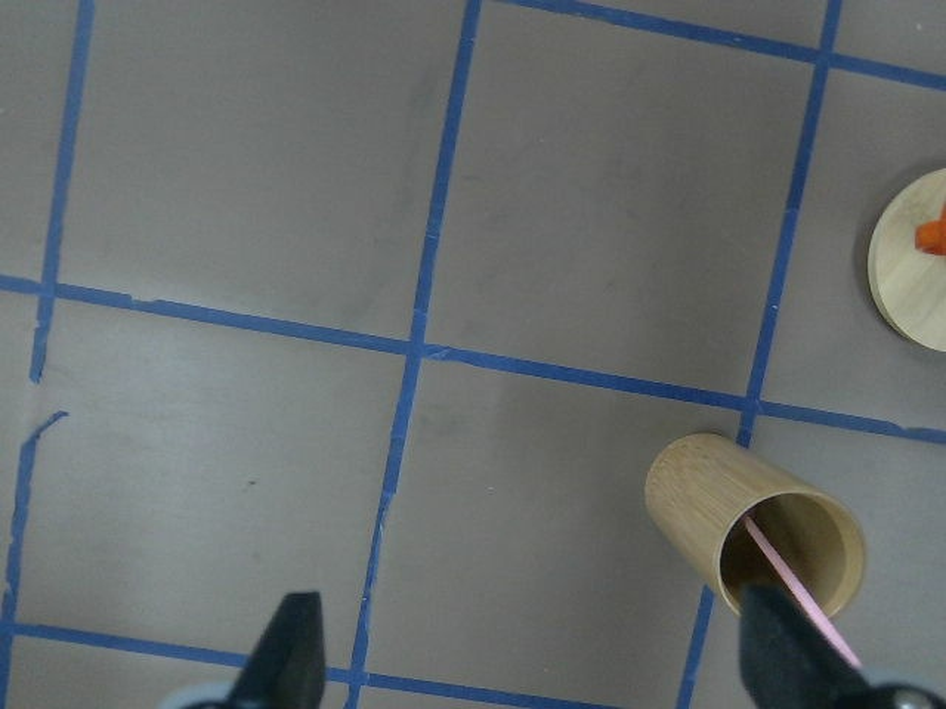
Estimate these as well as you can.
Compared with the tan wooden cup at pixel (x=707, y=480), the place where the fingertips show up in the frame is lower.
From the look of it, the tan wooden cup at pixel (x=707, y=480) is 40.3 cm from the camera.
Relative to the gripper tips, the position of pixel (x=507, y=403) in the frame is higher.
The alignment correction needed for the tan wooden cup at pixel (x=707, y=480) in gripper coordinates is 12.3 cm to the right and 4.3 cm down.
